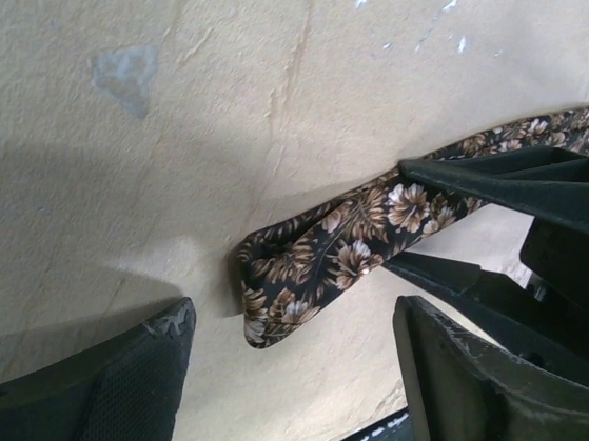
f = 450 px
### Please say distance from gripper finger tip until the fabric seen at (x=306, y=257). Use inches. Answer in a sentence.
The gap from the gripper tips to the fabric seen at (x=306, y=257) is around 0.9 inches.

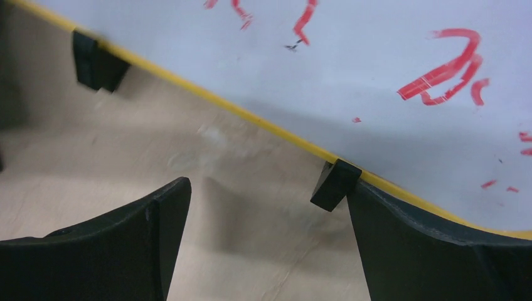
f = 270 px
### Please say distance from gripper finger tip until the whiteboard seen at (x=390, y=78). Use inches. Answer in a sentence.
The gap from the gripper tips to the whiteboard seen at (x=390, y=78) is around 3.4 inches.

